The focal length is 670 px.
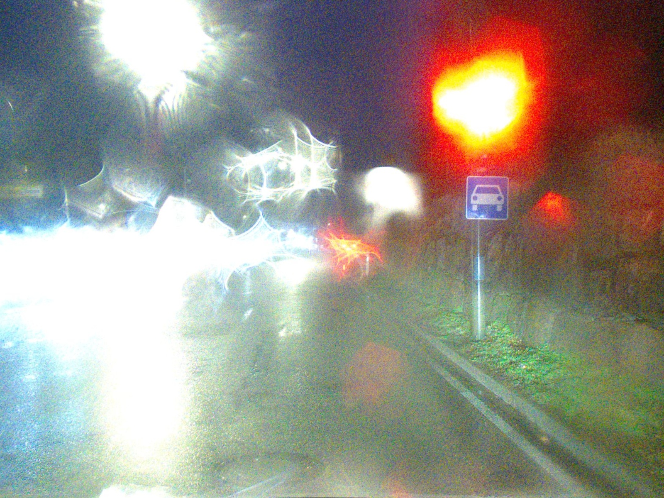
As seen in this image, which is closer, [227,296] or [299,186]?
[227,296]

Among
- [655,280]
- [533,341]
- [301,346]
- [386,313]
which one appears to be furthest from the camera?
[386,313]

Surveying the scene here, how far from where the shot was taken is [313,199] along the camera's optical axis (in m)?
70.5

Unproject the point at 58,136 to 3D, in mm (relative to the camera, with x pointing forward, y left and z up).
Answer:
(18663, 7687, 3000)

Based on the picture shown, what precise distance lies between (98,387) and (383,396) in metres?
3.04

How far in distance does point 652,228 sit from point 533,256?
11.7 feet

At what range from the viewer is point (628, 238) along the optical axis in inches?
262

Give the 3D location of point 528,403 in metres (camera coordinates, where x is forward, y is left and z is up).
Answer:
(6.56, -1.91, -1.43)

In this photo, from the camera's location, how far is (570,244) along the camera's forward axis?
8.17m

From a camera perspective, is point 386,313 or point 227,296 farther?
point 227,296

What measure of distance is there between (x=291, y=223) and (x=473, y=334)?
2403 inches

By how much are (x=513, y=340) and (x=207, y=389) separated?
438cm

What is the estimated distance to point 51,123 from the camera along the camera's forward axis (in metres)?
18.6

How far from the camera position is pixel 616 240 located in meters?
6.75

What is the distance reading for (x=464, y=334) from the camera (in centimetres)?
1030

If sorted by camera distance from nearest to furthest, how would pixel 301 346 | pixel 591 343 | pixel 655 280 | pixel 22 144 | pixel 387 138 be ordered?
pixel 655 280, pixel 591 343, pixel 301 346, pixel 22 144, pixel 387 138

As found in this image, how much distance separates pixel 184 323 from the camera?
12812 millimetres

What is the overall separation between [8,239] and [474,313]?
13318mm

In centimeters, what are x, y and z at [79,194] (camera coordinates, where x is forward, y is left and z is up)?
(1896, 718, 146)

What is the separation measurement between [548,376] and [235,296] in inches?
518

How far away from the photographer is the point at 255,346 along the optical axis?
10107 mm

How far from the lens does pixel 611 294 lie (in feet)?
22.3

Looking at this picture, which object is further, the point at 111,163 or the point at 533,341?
the point at 111,163
